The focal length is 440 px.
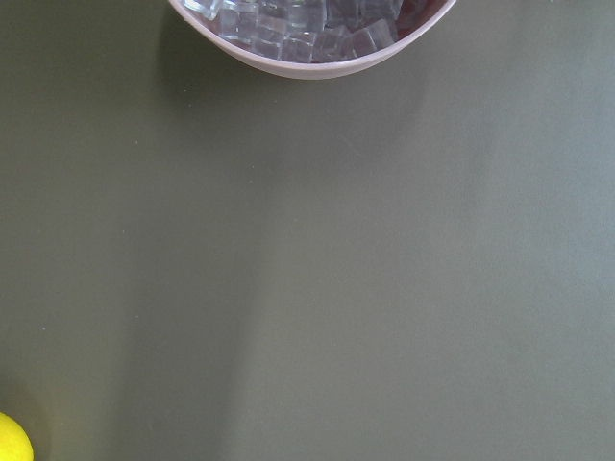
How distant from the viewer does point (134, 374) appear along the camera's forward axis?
33.6cm

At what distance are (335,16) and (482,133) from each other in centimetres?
14.2

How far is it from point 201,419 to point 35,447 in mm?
129

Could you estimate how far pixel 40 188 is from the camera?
33.6 centimetres

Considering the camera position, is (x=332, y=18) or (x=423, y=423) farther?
(x=423, y=423)

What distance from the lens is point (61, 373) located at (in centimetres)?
33.6

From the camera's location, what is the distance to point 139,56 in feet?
1.102

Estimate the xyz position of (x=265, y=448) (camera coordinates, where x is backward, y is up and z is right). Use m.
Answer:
(-0.336, -0.166, -0.032)

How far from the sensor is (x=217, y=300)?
1.102ft

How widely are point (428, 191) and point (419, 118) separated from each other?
0.182 feet

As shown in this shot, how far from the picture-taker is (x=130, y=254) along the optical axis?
0.336 m

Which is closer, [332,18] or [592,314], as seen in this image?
[332,18]

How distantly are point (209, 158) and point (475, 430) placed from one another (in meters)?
0.287

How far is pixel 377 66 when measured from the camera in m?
0.336

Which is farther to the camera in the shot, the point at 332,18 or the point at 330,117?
the point at 330,117

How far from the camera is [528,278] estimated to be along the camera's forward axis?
335 millimetres

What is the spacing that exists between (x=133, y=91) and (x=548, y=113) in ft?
1.031

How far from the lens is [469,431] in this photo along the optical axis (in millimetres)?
335

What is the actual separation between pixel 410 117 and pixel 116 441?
1.087 ft

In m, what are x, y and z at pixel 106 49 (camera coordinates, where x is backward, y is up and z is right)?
(-0.336, 0.136, -0.153)

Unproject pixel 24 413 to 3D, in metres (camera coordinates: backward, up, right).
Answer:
(-0.336, -0.140, -0.216)
